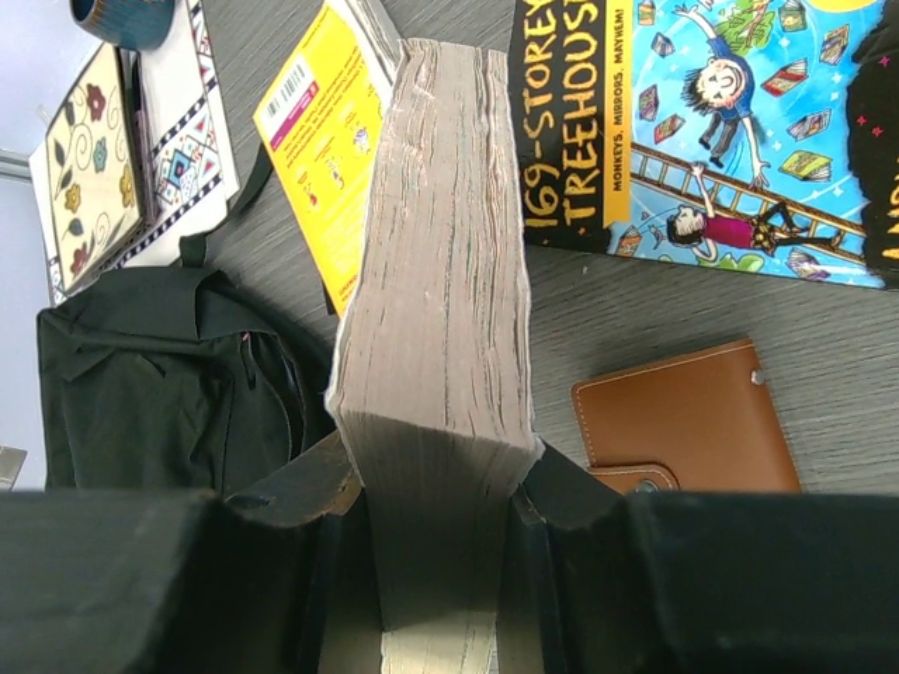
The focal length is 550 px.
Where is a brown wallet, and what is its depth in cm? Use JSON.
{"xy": [684, 421], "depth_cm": 22.8}
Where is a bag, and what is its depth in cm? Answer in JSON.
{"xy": [179, 385], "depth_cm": 42.7}
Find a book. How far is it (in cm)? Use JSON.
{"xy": [319, 113], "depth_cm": 36.1}
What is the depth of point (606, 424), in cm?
24.9
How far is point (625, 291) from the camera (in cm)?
25.6
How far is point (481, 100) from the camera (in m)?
0.129
